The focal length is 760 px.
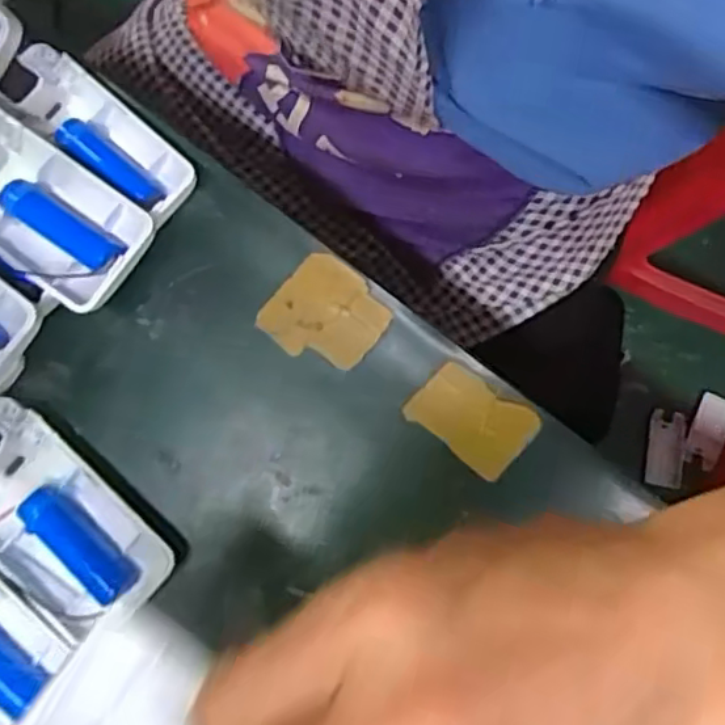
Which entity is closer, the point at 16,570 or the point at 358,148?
the point at 16,570

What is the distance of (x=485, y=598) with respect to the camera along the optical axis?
18.0cm

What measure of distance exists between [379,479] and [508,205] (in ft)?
0.618

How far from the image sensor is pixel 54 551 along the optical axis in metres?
0.307

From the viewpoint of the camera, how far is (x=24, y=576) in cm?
30.9

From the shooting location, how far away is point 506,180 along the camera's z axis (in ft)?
1.352

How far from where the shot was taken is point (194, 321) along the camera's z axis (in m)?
0.322

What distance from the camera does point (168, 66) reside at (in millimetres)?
515

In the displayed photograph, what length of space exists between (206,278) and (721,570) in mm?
216

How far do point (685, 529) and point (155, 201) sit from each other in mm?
228

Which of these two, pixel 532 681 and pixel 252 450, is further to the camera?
pixel 252 450

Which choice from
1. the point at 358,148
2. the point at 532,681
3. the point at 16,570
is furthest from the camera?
the point at 358,148

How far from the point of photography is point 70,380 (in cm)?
32.3

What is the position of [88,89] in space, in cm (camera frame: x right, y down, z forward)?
(-12.1, -12.3, 32.5)

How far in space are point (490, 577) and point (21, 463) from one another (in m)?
0.215

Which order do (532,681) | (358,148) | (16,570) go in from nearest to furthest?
1. (532,681)
2. (16,570)
3. (358,148)

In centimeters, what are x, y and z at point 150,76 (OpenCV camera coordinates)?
(-14.9, -20.5, 51.4)

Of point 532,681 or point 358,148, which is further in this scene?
point 358,148

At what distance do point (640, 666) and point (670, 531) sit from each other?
33mm

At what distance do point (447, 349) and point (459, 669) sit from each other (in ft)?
0.519

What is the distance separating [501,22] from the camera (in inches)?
9.62

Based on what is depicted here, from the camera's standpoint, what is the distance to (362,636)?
0.570ft

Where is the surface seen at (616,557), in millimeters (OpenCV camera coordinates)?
(61, 43, 190)
